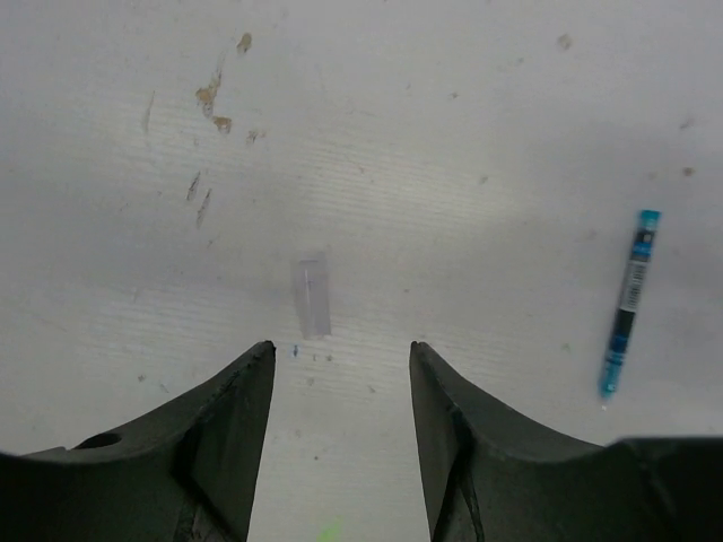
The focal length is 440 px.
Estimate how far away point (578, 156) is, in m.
0.242
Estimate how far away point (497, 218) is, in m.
0.239
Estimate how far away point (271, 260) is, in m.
0.222
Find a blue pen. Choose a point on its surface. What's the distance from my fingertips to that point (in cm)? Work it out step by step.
Where the fingertips would meet: pixel (344, 347), depth ~ 14.8 cm
Blue pen: pixel (641, 253), depth ~ 25.3 cm
Ahead = object depth - fingertip depth = 25.3 - 14.8 = 10.5 cm
Right of the fingertips ~ 16.6 cm
Down from the fingertips ~ -3.7 cm
Straight-line distance = sqrt(ahead**2 + right**2 + down**2) = sqrt(10.5**2 + 16.6**2 + (-3.7)**2) = 20.0 cm
